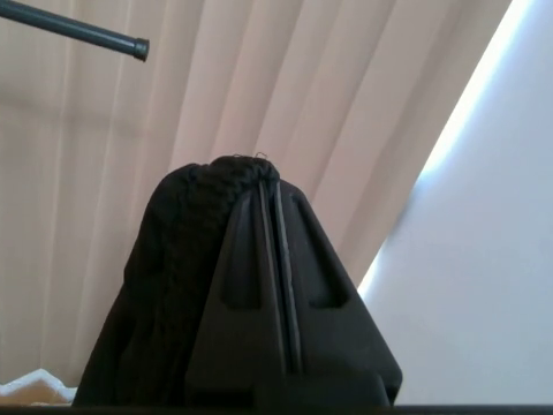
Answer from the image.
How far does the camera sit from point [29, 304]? Approx. 105.5 cm
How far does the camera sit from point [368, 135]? Approx. 93.7 cm
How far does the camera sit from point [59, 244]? Approx. 98.4 cm
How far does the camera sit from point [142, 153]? Approx. 88.3 cm
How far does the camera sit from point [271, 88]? Approx. 84.0 cm
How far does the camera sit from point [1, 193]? Approx. 84.9 cm
